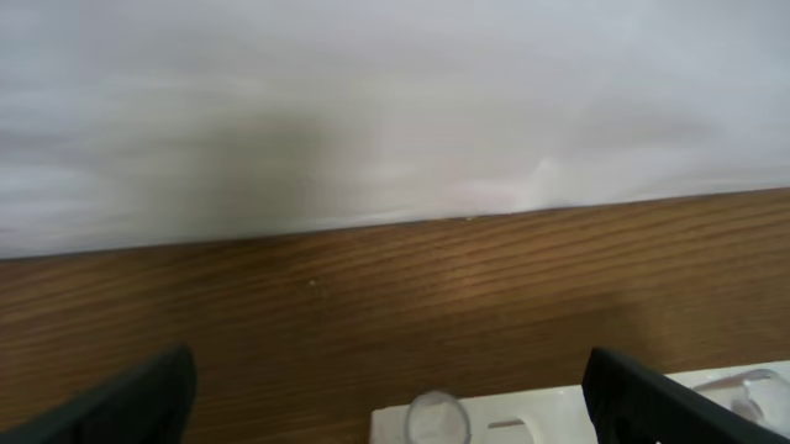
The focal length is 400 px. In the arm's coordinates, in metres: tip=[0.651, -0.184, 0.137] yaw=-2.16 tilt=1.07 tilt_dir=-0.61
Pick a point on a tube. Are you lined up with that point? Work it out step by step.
Tube: pixel (438, 421)
Spot straight below the gripper: (374, 439)
Gap right in the image ≈ 0.034 m
Gap up in the image ≈ 0.009 m
Image right, in the arm's axes = (cos(yaw), sin(yaw)) = (cos(-2.16), sin(-2.16)) = (-0.556, -0.831)
Image up, in the arm's axes = (-sin(yaw), cos(yaw)) = (0.831, -0.556)
Move = gap right * image right + gap up * image up = 0.034 * (-0.556, -0.831) + 0.009 * (0.831, -0.556) = (-0.011, -0.033) m
Goal = tip + move = (0.651, -0.184) + (-0.011, -0.033) = (0.640, -0.217) m
Length of the move = sqrt((-0.011)^2 + (-0.033)^2) = 0.035 m
Lined up (within 0.02 m)? 0.035 >= 0.02, so no
